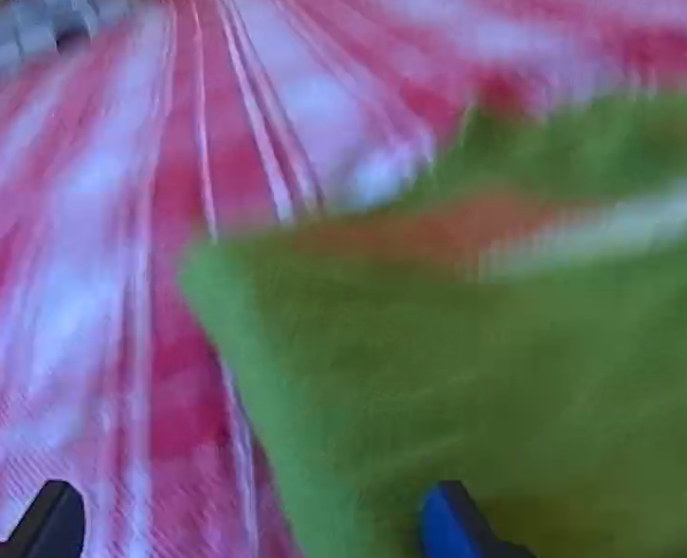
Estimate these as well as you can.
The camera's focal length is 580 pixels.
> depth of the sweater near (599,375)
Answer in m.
0.163
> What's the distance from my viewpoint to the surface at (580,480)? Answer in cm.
13.4
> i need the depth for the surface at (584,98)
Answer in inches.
12.7
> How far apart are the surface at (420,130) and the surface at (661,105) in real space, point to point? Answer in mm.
150
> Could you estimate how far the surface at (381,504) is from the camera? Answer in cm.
13.4
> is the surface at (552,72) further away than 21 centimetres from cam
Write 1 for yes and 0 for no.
1
